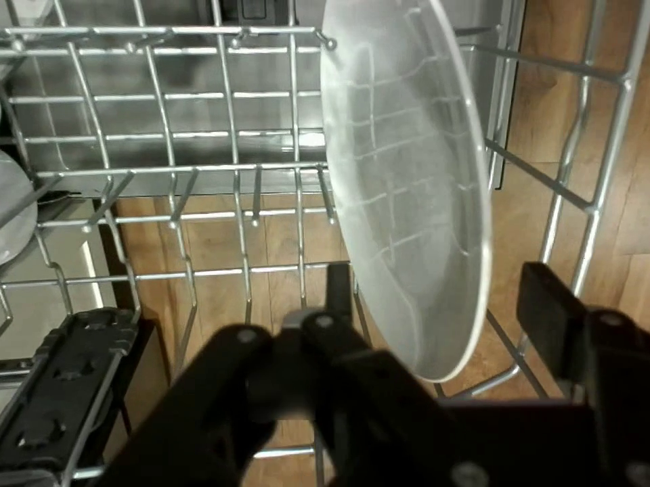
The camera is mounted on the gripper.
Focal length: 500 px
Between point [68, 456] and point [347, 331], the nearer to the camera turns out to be point [347, 331].
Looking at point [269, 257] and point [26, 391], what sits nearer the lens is point [26, 391].
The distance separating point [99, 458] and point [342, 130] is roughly 23.0 centimeters.
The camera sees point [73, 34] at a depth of 27.8 centimeters.
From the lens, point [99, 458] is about 27.6 centimeters away.
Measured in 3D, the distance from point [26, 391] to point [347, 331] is 26.8 centimeters.
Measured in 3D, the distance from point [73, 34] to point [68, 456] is 22.5 centimeters.
